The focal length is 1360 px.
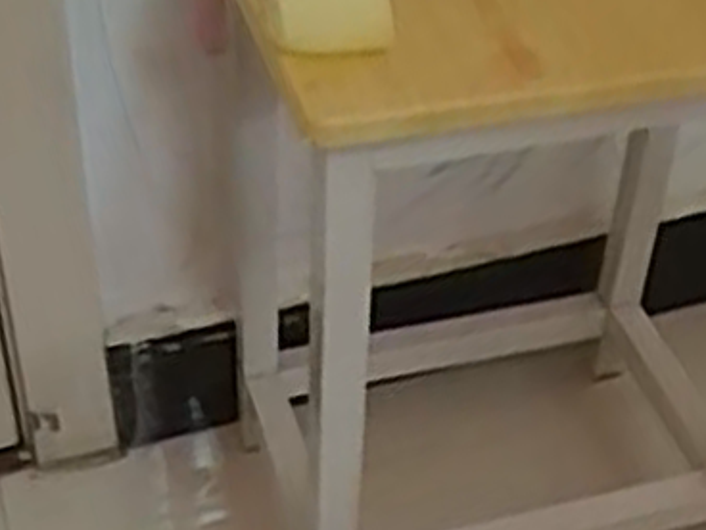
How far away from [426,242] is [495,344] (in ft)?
0.323

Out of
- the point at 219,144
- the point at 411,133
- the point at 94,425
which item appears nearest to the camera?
the point at 411,133

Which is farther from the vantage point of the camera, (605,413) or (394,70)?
(605,413)

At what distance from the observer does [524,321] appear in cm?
103.9

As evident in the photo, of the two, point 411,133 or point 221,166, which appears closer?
point 411,133

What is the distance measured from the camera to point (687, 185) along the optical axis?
103.3 cm

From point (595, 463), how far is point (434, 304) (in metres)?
0.199

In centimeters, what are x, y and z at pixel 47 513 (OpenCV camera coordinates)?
(-22.9, 18.6, 102.8)

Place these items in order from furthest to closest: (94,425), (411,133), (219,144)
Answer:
1. (94,425)
2. (219,144)
3. (411,133)

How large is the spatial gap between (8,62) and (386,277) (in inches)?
14.96

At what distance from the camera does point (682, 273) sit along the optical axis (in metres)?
1.102

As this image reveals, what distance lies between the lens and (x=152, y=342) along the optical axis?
960 mm

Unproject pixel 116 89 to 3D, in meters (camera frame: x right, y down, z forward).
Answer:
(-0.143, -0.106, 0.830)

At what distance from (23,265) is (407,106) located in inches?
15.26

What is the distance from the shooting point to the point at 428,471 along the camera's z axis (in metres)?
1.088

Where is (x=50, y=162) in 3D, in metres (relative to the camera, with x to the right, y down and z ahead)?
(-0.180, -0.061, 0.819)

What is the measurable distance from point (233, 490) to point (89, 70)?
37.3 centimetres

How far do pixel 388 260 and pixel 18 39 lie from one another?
15.13 inches

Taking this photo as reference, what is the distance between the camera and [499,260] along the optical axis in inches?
40.71

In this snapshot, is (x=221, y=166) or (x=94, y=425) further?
(x=94, y=425)

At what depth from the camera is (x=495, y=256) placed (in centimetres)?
103.7

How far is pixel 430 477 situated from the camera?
1090mm

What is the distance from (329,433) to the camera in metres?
0.724
